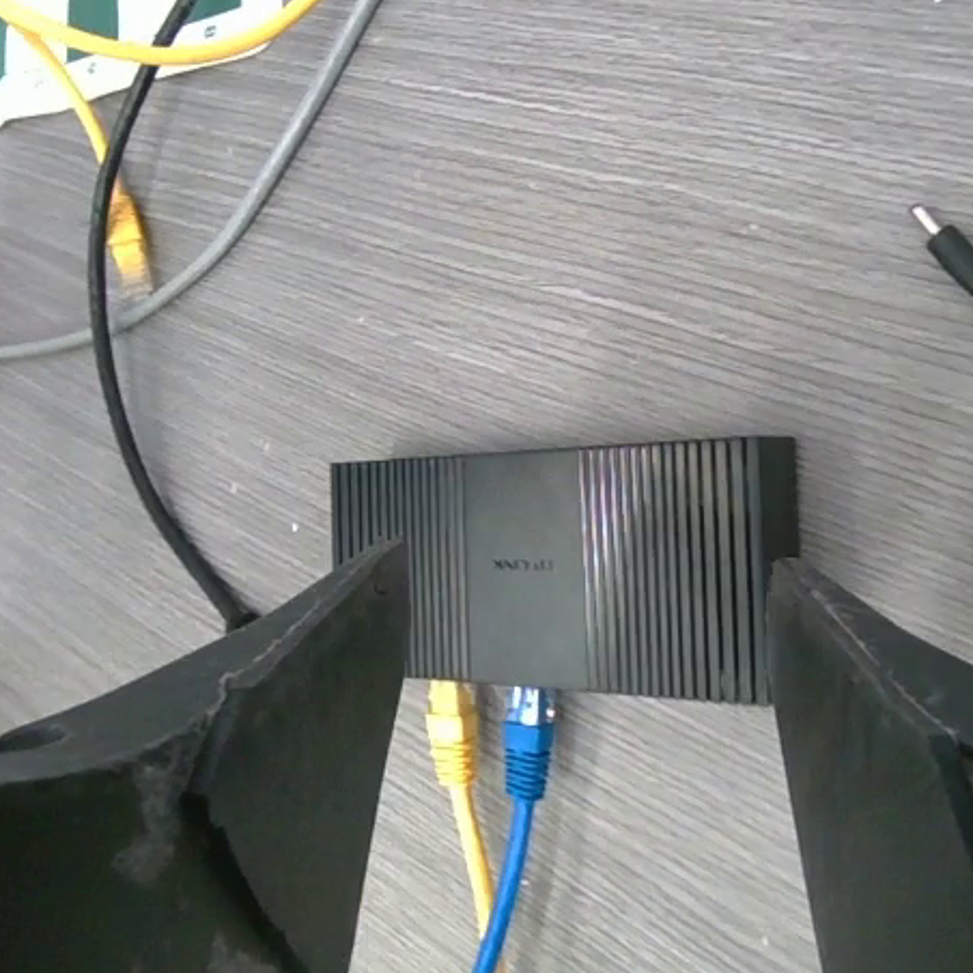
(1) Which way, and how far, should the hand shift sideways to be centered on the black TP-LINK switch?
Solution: 0.2cm to the right
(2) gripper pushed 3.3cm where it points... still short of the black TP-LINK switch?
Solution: yes
